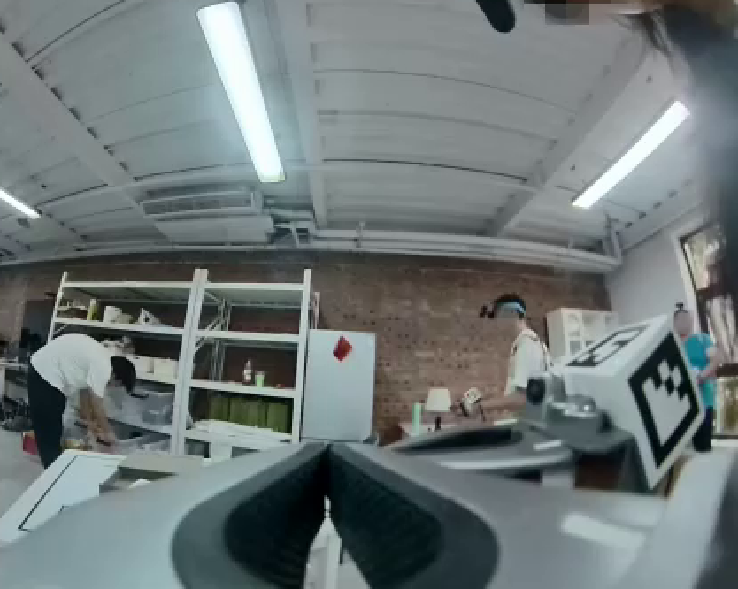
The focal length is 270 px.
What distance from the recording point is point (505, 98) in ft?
5.20

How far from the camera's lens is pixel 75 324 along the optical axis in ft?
5.80

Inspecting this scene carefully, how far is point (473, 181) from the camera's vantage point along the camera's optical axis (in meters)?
2.36

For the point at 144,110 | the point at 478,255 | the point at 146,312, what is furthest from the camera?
the point at 478,255

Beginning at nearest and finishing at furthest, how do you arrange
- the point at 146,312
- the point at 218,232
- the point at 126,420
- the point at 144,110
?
the point at 144,110
the point at 126,420
the point at 146,312
the point at 218,232

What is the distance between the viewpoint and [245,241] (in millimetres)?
2745

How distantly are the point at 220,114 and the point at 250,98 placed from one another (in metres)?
0.69

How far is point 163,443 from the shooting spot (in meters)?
1.70

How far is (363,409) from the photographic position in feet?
6.24

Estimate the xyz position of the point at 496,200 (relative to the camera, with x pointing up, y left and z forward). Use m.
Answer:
(0.981, -1.352, 2.704)

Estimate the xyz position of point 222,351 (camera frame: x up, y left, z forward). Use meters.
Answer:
(-0.575, 1.482, 2.404)

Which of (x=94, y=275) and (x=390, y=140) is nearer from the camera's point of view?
(x=390, y=140)

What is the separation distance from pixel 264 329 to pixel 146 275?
1.85 meters

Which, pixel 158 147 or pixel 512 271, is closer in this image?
pixel 158 147

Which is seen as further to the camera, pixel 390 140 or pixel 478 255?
pixel 478 255

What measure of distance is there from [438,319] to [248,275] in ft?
6.98

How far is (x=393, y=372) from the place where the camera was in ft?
8.59

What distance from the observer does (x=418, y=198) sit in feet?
8.89

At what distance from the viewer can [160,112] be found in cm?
141.6

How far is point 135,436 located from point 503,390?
3.78m

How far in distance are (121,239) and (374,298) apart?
380.9 cm

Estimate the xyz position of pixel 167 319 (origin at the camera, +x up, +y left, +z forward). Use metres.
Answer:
(-0.263, 2.290, 2.502)

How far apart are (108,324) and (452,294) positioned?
3.59 meters
